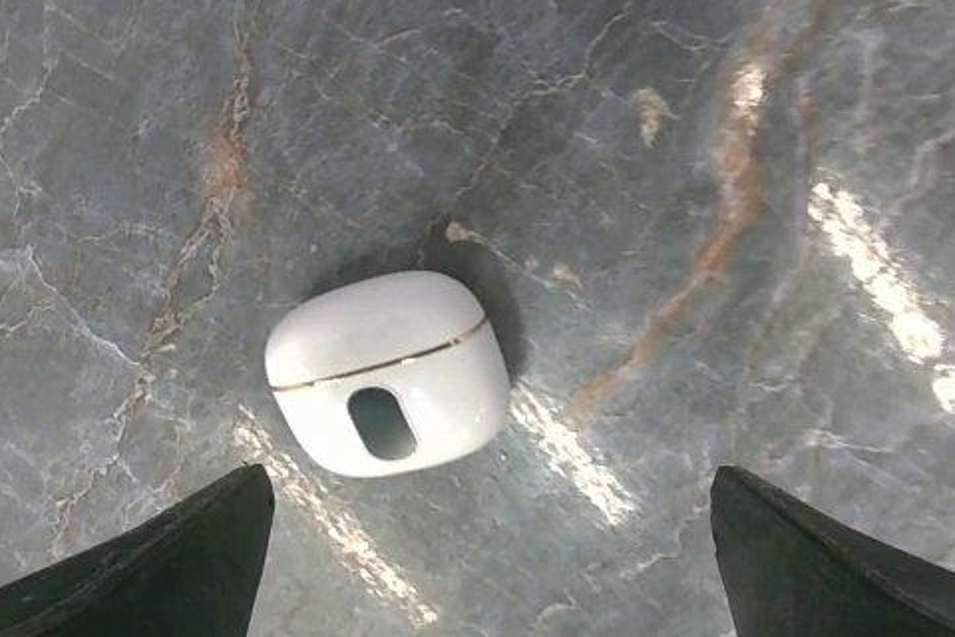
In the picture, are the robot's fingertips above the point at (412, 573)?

Yes.

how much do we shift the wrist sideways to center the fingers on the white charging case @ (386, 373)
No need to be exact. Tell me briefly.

Estimate: 2 cm left.

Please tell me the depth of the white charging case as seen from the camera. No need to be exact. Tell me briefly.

About 16 cm from the camera.

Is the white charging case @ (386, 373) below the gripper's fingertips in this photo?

No.

